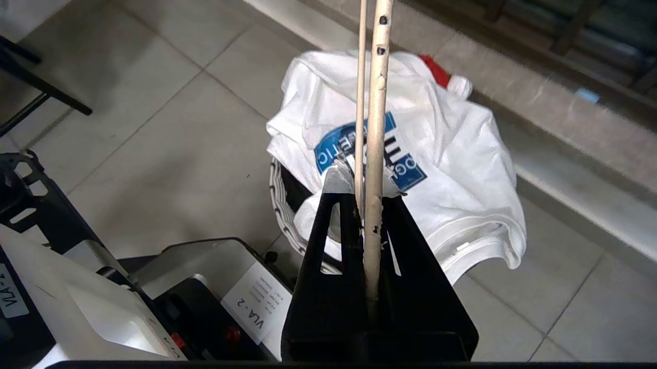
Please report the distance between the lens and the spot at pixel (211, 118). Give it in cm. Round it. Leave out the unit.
104
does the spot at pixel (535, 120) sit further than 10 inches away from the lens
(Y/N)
Y
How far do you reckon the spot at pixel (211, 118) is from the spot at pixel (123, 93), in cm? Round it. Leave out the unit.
36
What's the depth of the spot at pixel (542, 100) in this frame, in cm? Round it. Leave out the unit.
58
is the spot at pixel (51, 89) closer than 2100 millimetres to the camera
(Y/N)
Y
